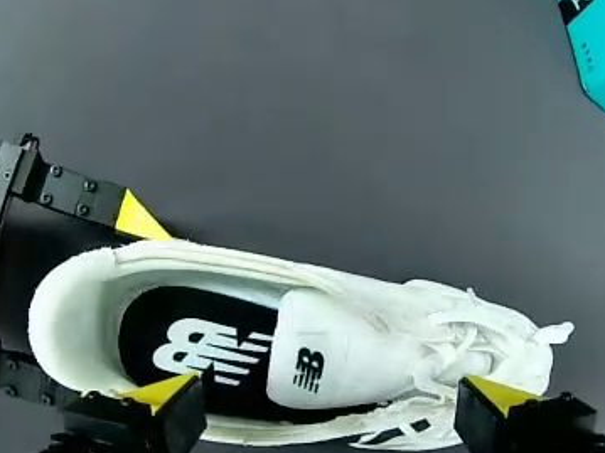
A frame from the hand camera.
1. Next: depth of the point at (588, 96) minus depth of the point at (558, 224).
48 mm
2. How far away does the point at (174, 175) sit from the point where this was shot?
216 mm
3. By what amount is the point at (599, 179) deeper than the point at (454, 452)?
83 mm
4. Estimate the distance from the camera to the point at (61, 149).
204 mm
5. From where this photo was taken, how far away is the point at (484, 31)?
295 mm
6. Quick check: how far is the point at (61, 149) from the point at (599, 179)?
513 mm
